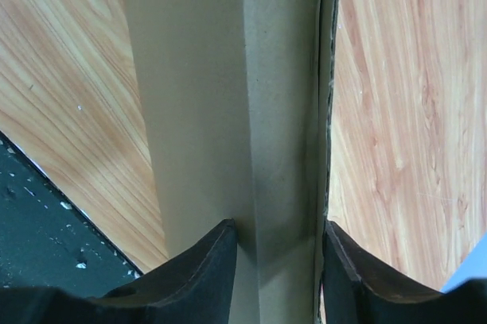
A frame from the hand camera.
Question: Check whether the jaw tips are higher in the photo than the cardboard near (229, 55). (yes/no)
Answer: No.

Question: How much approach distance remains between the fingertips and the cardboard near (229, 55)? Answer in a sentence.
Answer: Only counting the approach direction, the cardboard near (229, 55) is forward of the fingertip plane by 3.1 cm.

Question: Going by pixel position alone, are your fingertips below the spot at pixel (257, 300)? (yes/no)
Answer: No.

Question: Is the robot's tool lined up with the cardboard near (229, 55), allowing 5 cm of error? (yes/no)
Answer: no

